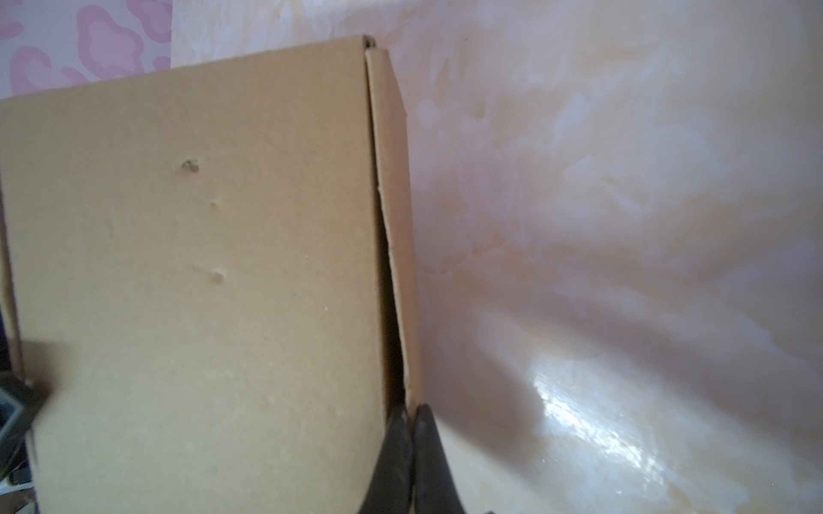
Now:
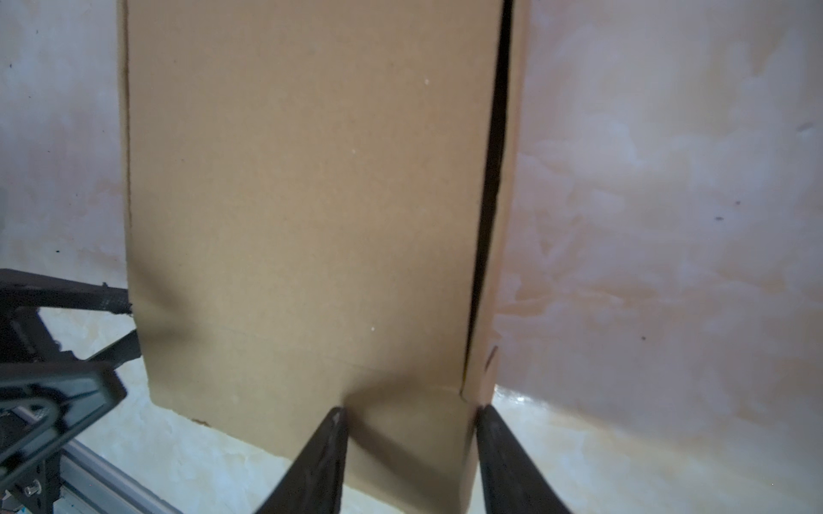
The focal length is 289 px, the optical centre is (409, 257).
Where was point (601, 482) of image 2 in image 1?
out of view
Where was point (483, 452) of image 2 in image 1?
on the gripper
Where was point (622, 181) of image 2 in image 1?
out of view
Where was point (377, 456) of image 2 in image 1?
out of view
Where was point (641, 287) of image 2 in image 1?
out of view
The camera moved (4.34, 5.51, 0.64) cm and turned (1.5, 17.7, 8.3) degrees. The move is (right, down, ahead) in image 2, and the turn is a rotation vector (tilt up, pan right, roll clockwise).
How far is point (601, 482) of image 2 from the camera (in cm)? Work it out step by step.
Match in image 1: out of view, so can't triangulate
Depth by eye ≈ 11.9 cm
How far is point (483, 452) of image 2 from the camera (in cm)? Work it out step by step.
Match in image 1: it moves with the camera, so can't triangulate
Depth by eye ≈ 8.4 cm
